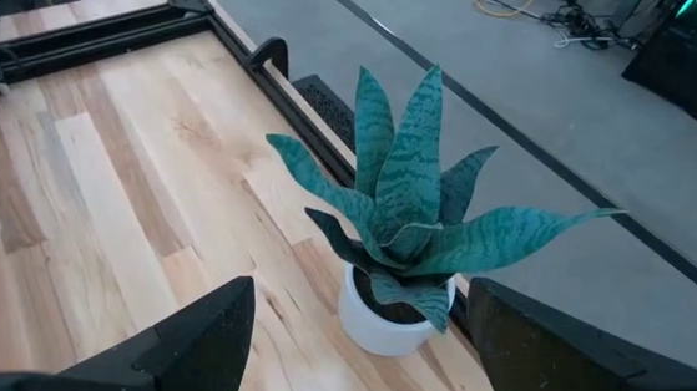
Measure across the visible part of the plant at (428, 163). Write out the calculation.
Actual size ≈ 16.9 cm
Endpoints: (362, 70), (502, 267)
Size in the image = √((502 - 362)² + (267 - 70)²) = 242 px
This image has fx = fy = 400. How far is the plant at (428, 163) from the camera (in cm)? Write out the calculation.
Depth = focal length × actual size / size in the image = 400 × 16.9 / 242 = 27.9 cm
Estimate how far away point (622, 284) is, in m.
1.39
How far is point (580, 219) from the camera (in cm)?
22.2
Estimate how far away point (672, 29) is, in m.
1.90
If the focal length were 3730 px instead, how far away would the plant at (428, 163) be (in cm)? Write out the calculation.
Depth = focal length × actual size / size in the image = 3730 × 16.9 / 242 = 260.5 cm
